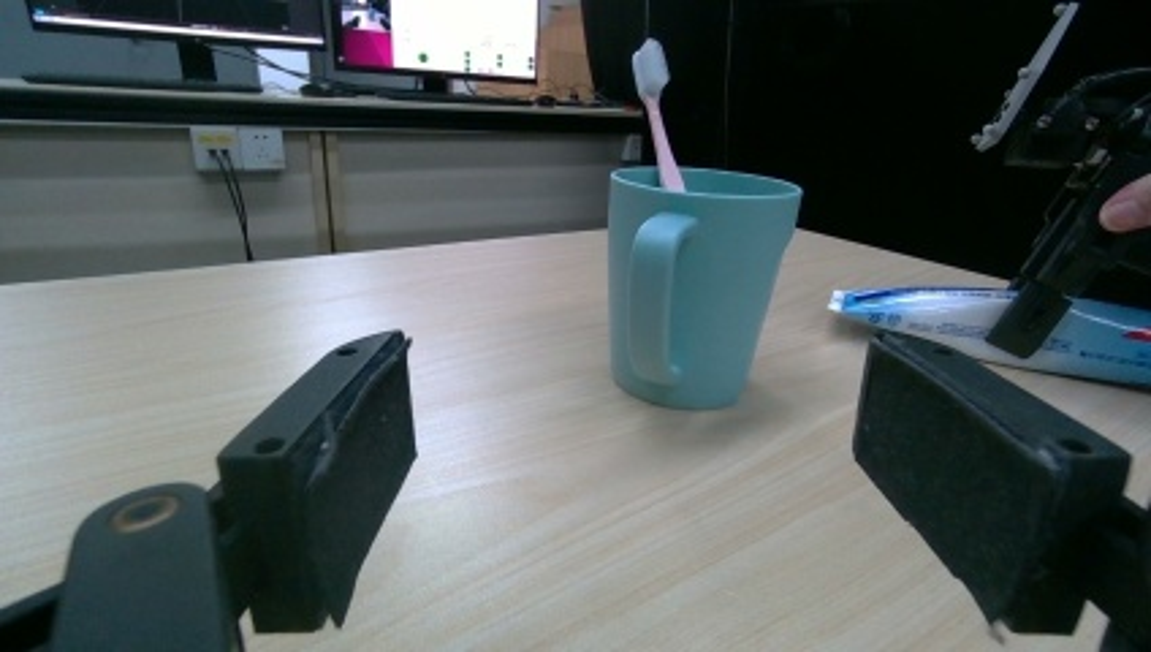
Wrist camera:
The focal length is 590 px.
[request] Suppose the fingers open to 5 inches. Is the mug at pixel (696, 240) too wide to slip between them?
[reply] no
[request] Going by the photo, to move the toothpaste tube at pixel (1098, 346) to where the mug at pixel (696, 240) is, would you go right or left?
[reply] left
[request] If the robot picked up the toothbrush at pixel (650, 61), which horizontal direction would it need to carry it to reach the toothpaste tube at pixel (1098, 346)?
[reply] right
